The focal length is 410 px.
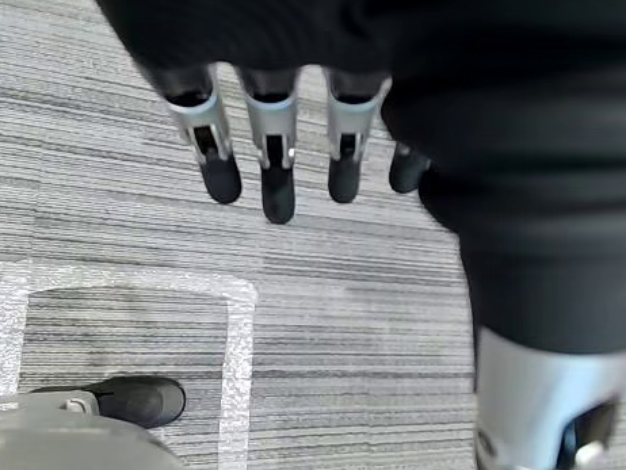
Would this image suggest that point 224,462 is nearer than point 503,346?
No

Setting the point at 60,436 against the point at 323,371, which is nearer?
the point at 60,436

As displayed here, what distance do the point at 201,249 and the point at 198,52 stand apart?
522mm

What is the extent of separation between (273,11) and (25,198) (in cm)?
58.4

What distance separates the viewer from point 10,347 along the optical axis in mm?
490

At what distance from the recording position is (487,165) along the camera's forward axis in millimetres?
53

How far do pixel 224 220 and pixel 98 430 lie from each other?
44.1 cm

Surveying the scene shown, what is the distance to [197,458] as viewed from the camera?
1.707ft

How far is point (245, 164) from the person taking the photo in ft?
2.084

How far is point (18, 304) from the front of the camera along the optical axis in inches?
19.84

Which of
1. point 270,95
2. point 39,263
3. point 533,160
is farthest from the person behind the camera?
point 39,263

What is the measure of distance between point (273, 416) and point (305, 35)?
1.874ft

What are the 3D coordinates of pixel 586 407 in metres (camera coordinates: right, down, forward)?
(0.043, 0.027, 0.061)

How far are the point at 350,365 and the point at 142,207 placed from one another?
375 millimetres

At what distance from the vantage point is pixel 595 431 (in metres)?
0.061

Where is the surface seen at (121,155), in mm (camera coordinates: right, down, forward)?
(-259, -106, 581)

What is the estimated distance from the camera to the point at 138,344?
0.532 m

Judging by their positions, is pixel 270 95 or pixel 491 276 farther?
pixel 270 95

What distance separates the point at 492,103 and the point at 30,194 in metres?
0.615

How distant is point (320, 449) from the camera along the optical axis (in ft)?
1.869

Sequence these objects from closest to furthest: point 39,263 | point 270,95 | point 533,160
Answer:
point 533,160
point 270,95
point 39,263

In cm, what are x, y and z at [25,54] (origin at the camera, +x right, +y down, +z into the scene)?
(-37.1, -23.0, 57.0)

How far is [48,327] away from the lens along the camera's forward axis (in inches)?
19.96
